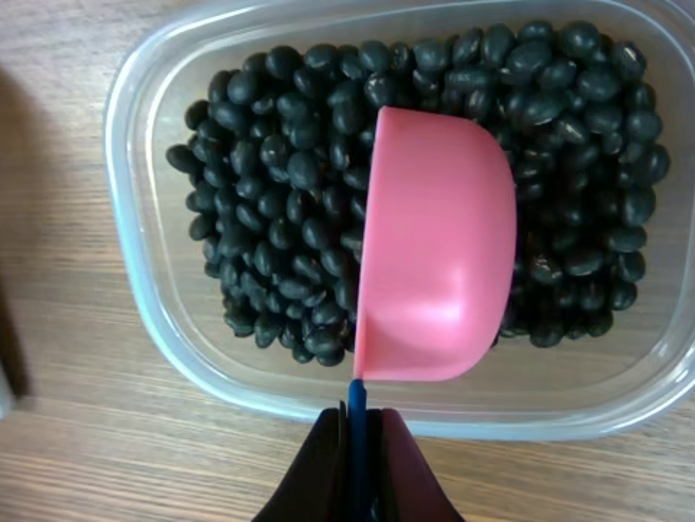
Of the spot at pixel [439, 21] and the spot at pixel [433, 76], the camera is closer to the spot at pixel [433, 76].
In this image, the depth of the spot at pixel [645, 399] is roughly 4.4 inches.
The distance from the camera to the spot at pixel [458, 444] comes out to 8.5 inches.
The spot at pixel [382, 471] sits 2.7 inches from the camera.
